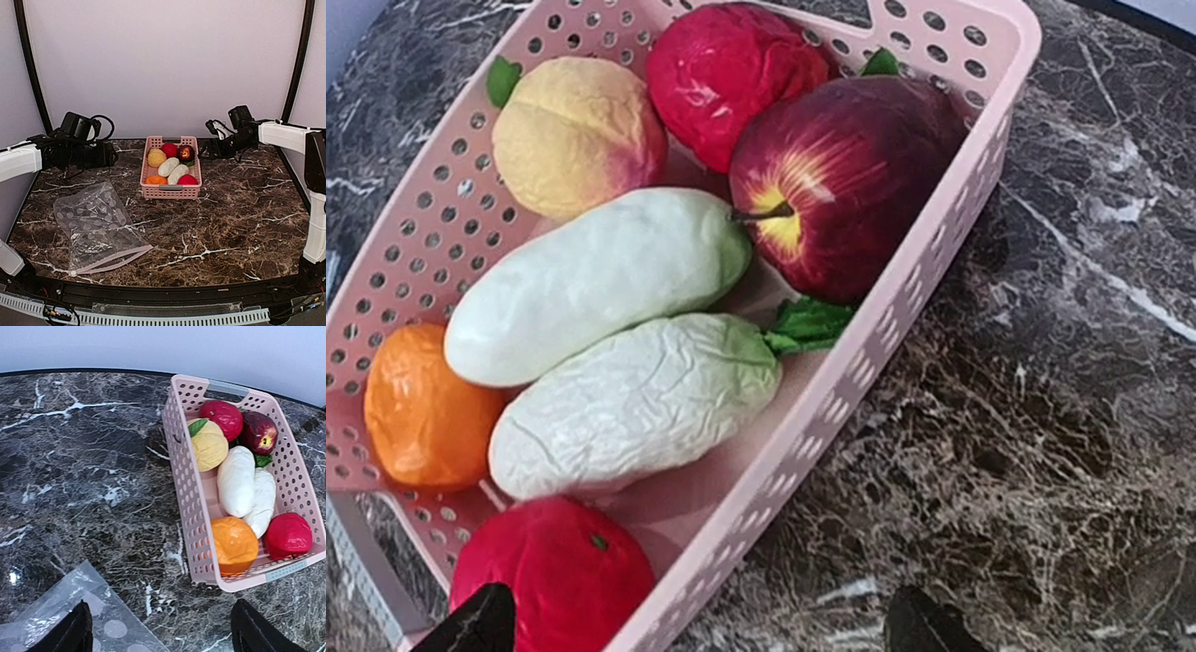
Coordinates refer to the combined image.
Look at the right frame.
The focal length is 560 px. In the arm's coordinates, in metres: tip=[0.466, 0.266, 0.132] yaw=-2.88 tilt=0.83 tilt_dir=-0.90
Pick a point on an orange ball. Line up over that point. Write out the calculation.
Orange ball: at (428, 405)
Spot straight below the gripper: (827, 555)
Error right in the image ~ -0.148 m
Error up in the image ~ 0.056 m
Image right, in the arm's axes = (cos(yaw), sin(yaw)) = (cos(-2.88), sin(-2.88)) = (-0.966, -0.259)
Image up, in the arm's axes = (-sin(yaw), cos(yaw)) = (0.259, -0.966)
Move = error right * image right + error up * image up = -0.148 * (-0.966, -0.259) + 0.056 * (0.259, -0.966) = (0.157, -0.016) m
Goal = tip + move = (0.466, 0.266) + (0.157, -0.016) = (0.623, 0.250) m
Length of the move = sqrt(0.157**2 + (-0.016)**2) = 0.158 m
Lined up to begin with (within 0.02 m)? 0.158 >= 0.02, so no
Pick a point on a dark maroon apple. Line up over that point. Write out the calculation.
Dark maroon apple: at (846, 175)
Spot straight below the gripper: (827, 555)
Error right in the image ~ 0.027 m
Error up in the image ~ 0.107 m
Image right, in the arm's axes = (cos(yaw), sin(yaw)) = (cos(-2.88), sin(-2.88)) = (-0.966, -0.259)
Image up, in the arm's axes = (-sin(yaw), cos(yaw)) = (0.259, -0.966)
Move = error right * image right + error up * image up = 0.027 * (-0.966, -0.259) + 0.107 * (0.259, -0.966) = (0.002, -0.110) m
Goal = tip + move = (0.466, 0.266) + (0.002, -0.110) = (0.468, 0.156) m
Length of the move = sqrt(0.002**2 + (-0.110)**2) = 0.110 m
Lined up to begin with (within 0.02 m)? 0.110 >= 0.02, so no
